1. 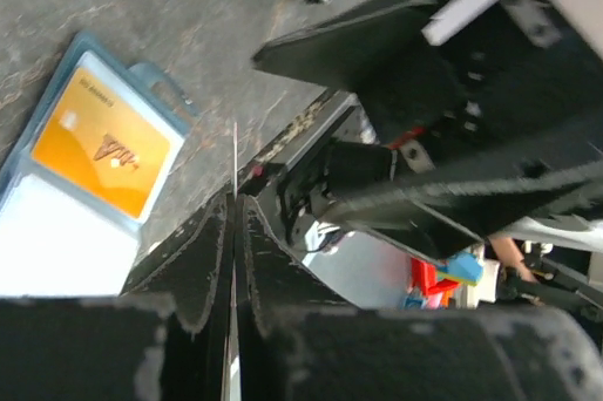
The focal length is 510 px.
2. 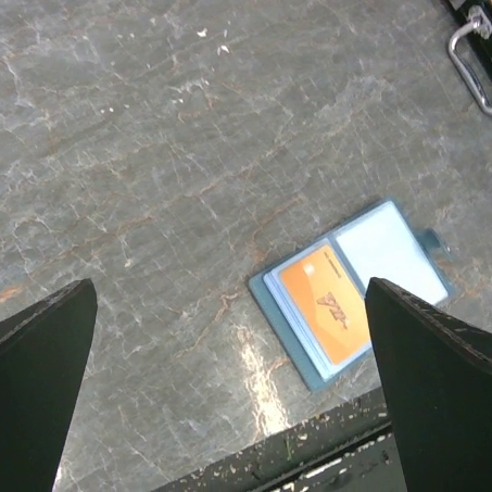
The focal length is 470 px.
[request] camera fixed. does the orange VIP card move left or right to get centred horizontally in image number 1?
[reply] Right
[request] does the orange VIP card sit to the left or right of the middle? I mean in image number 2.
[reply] Right
